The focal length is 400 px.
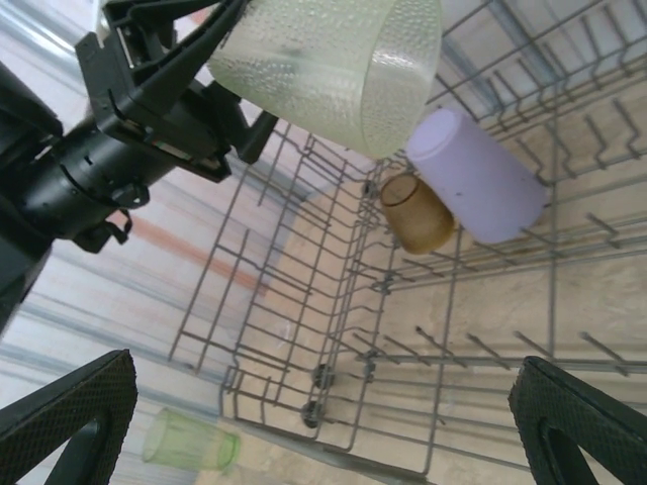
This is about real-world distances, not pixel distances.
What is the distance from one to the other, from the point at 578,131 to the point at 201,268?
0.740m

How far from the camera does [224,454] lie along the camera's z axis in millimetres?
681

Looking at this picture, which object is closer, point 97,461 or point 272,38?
point 97,461

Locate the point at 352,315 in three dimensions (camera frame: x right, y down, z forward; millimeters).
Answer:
(48, 117, 619)

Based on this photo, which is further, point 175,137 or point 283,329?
point 283,329

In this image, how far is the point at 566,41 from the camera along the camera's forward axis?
493 millimetres

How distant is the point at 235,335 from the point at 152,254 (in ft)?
0.849

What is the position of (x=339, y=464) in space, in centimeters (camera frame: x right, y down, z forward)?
(1.0, 12.7, 22.5)

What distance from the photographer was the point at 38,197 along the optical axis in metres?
0.252

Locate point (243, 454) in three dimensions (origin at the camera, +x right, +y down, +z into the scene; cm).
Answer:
(-13.3, 36.5, 67.5)

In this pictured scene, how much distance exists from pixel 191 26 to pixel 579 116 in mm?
602

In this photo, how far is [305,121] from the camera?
205mm

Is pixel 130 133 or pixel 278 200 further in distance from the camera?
pixel 278 200

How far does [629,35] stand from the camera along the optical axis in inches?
18.12

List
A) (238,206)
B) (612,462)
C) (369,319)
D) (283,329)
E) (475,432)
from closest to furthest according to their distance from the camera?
1. (612,462)
2. (475,432)
3. (369,319)
4. (283,329)
5. (238,206)

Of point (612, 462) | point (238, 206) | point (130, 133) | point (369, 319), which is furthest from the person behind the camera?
point (238, 206)

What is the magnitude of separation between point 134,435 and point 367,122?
80.9 cm

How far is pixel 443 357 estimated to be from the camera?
42.4 cm

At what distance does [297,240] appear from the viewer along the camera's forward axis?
90.9 centimetres

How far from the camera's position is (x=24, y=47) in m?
0.765

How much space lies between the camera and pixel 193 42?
194 millimetres

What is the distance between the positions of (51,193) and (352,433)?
0.410 metres

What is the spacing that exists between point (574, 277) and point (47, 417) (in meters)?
0.421
